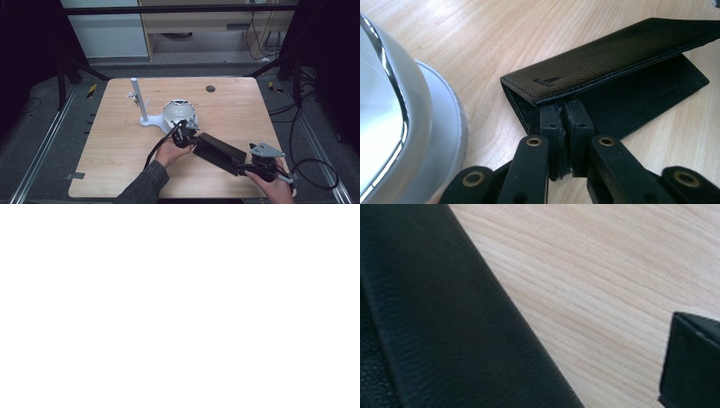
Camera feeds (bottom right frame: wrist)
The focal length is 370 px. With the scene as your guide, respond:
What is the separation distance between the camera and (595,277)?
0.766 ft

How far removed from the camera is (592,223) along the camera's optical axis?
0.26m

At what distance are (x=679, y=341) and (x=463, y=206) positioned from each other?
193 mm

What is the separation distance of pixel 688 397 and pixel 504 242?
165mm

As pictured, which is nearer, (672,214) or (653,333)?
(653,333)

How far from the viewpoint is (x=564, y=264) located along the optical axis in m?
0.23

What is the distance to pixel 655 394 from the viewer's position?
192 millimetres

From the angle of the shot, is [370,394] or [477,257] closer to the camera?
[370,394]

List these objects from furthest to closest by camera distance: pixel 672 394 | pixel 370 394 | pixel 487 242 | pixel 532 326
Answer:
1. pixel 487 242
2. pixel 532 326
3. pixel 370 394
4. pixel 672 394

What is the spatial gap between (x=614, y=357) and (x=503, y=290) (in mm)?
68

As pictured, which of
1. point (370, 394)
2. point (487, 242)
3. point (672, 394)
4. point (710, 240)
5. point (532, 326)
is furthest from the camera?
point (710, 240)

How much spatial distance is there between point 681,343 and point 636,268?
0.15 metres

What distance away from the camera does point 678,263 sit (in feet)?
0.84

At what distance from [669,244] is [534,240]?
91mm

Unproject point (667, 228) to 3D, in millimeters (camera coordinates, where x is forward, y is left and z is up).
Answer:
(275, -86, 53)

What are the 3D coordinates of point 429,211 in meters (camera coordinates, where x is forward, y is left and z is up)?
(0.202, 0.062, 0.053)

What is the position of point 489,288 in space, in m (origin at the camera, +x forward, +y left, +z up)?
(0.193, 0.027, 0.009)

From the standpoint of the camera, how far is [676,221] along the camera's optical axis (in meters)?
0.28

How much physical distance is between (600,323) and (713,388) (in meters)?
0.13

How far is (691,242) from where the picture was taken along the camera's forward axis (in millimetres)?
270

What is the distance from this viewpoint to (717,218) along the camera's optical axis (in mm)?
292

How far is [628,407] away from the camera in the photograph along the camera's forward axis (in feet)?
0.61

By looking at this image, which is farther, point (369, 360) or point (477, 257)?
point (477, 257)
